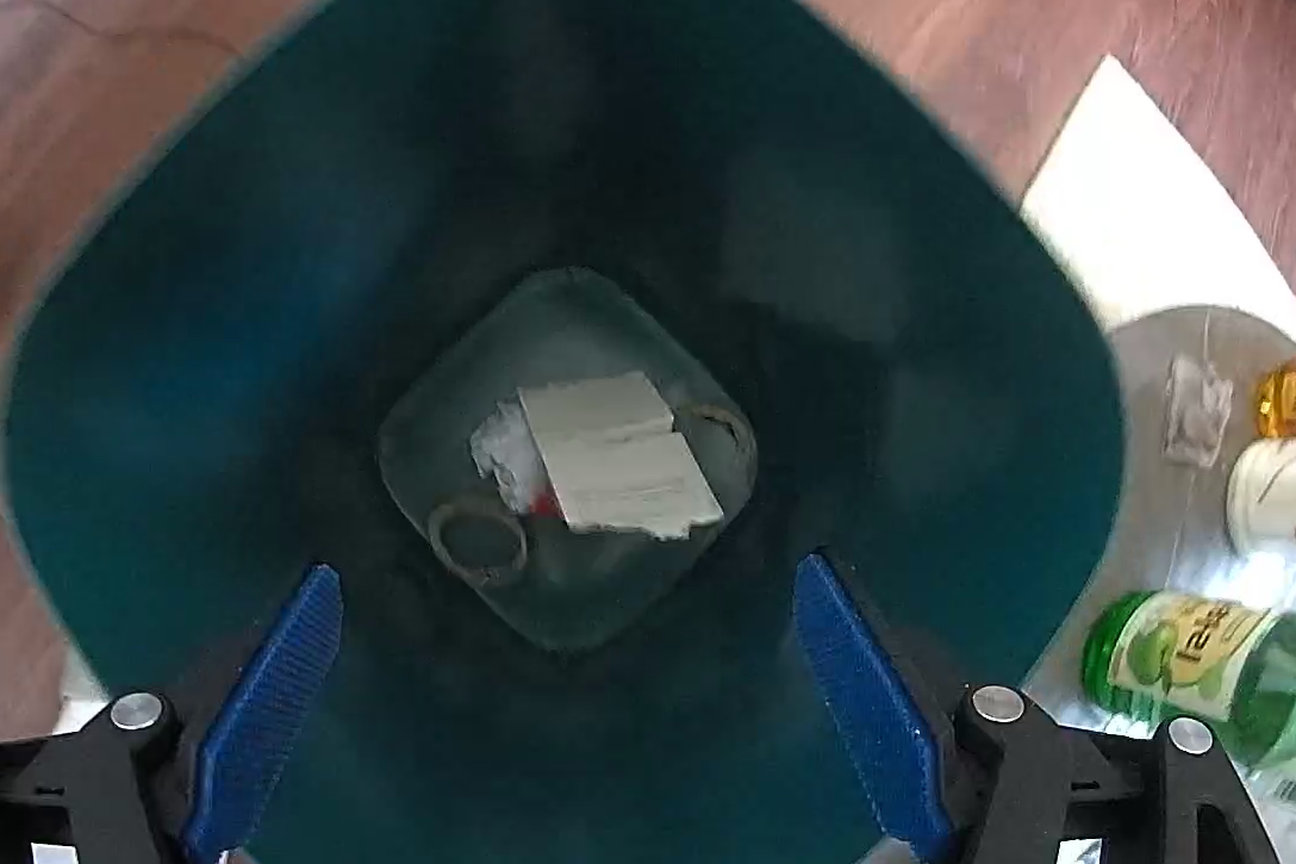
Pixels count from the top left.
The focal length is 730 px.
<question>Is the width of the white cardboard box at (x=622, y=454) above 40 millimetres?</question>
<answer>yes</answer>
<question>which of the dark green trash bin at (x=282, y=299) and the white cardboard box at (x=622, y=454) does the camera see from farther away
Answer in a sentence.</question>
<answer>Of the dark green trash bin at (x=282, y=299) and the white cardboard box at (x=622, y=454), the one with the larger depth is the white cardboard box.</answer>
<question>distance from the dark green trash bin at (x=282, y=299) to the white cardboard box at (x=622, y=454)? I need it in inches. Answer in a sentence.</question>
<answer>The distance of the dark green trash bin at (x=282, y=299) from the white cardboard box at (x=622, y=454) is about 7.5 inches.</answer>
